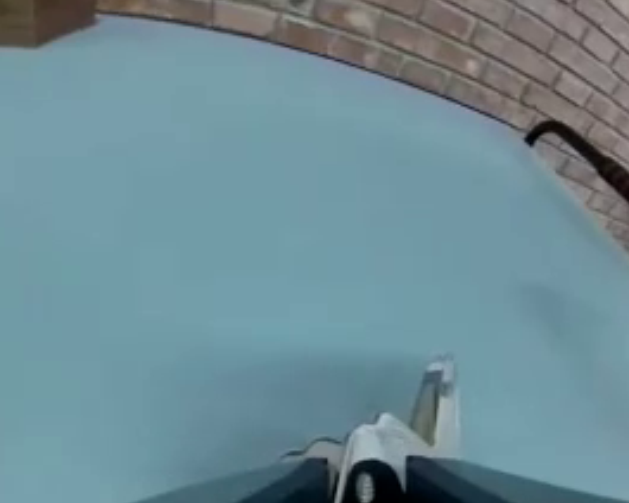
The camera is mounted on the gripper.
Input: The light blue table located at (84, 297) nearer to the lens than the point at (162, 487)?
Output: no
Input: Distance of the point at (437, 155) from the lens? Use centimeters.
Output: 40.9 cm
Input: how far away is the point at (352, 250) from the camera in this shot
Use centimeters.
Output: 24.0 cm
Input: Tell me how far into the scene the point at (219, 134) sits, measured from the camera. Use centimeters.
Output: 31.1 cm
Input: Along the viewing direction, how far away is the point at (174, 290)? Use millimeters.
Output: 181 mm
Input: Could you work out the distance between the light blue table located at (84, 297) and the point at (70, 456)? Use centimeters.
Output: 7.7 cm
